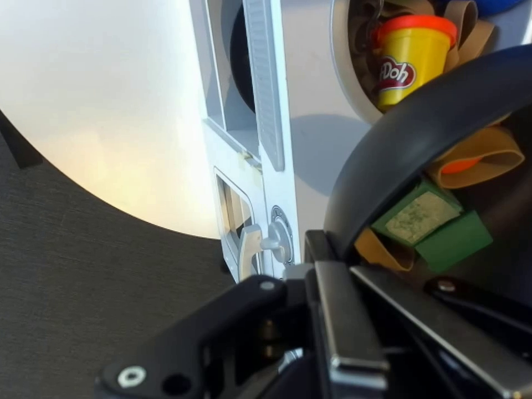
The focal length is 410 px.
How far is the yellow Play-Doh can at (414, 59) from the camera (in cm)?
26.1
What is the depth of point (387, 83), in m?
0.272
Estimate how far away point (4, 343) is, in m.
1.535
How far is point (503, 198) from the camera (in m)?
0.209
